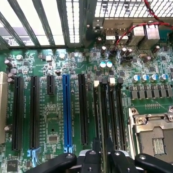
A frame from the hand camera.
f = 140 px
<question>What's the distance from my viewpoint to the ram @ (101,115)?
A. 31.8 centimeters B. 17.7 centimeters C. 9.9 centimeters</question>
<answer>B</answer>
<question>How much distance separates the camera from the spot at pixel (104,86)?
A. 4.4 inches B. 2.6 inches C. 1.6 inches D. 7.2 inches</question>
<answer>D</answer>
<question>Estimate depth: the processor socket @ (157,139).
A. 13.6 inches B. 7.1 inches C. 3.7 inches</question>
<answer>B</answer>
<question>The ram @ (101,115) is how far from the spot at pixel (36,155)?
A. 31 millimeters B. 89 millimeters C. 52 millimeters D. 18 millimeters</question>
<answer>B</answer>
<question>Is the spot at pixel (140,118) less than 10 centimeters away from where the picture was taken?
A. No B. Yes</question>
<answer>A</answer>
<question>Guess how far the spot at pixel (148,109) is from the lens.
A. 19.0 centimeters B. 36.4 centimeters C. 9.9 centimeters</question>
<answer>A</answer>
